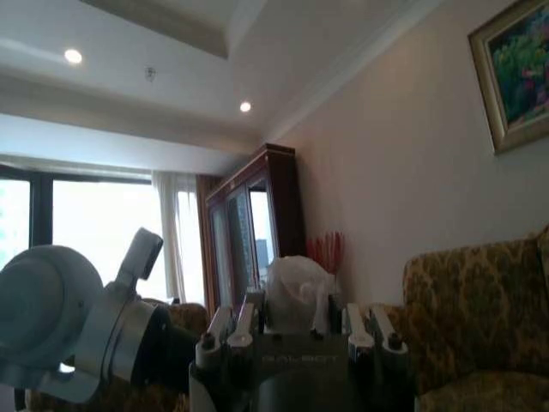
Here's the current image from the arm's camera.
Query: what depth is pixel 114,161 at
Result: 3.36 meters
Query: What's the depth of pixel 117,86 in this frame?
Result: 2.64 meters
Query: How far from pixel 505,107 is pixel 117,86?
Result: 3.14 meters
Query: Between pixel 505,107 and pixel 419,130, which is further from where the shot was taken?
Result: Pixel 419,130
